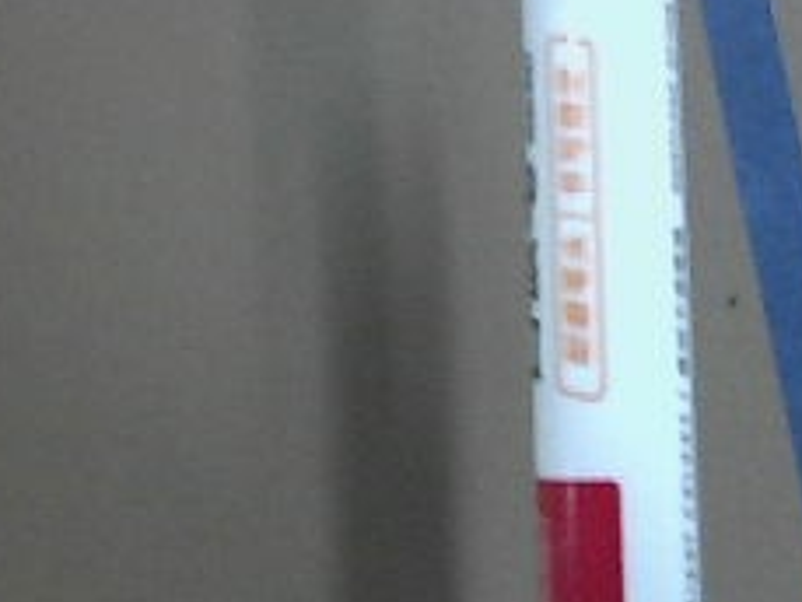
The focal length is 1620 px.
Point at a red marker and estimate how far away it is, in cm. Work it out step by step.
Pixel: (618, 432)
Edge pixels: (536, 301), (683, 295)
Span in the image = sqrt((683 - 536)^2 + (301 - 295)^2) = 147 px
Physical span ≈ 1.3 cm
Distance = focal length * physical span / span in the image = 1620 * 1.3 / 147 = 14.3 cm
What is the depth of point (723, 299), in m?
0.217
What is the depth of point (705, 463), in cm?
21.2
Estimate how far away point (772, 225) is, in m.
0.220
